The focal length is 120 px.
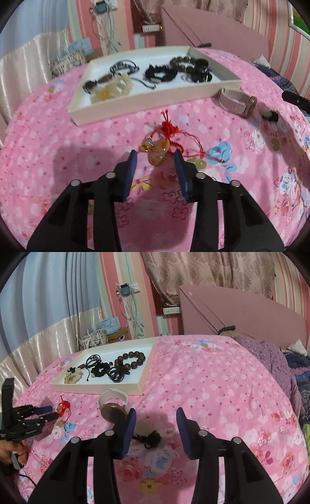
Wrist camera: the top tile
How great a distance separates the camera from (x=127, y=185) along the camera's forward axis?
0.077 m

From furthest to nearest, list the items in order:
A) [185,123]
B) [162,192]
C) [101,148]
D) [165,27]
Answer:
[165,27] → [185,123] → [101,148] → [162,192]

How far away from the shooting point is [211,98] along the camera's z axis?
0.204m

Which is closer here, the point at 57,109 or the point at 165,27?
the point at 57,109

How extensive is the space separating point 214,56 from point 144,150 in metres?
0.415

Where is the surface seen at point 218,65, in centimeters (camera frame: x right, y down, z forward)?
(16.2, -15.2, 24.8)

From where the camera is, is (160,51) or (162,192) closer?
(162,192)

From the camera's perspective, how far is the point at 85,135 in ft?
0.519

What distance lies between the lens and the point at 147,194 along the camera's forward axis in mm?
108

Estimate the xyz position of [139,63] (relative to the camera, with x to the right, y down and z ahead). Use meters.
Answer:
(-0.045, -0.176, 0.308)

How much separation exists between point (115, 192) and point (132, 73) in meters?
0.264

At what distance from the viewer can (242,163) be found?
4.71 inches

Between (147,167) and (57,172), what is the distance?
12.9cm

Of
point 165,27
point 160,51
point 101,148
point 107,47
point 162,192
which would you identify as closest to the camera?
point 162,192

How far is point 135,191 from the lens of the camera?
0.110 meters

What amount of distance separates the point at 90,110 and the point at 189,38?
3.528 ft

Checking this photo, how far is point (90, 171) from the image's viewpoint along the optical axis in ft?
0.404

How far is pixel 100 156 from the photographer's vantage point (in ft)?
0.449

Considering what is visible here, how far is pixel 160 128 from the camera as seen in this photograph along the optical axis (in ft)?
0.513

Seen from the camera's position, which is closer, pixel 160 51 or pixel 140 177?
pixel 140 177

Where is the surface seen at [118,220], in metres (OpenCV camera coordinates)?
(-0.036, 0.094, 0.089)

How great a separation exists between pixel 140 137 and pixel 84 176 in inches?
3.49

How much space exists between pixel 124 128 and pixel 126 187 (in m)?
0.104
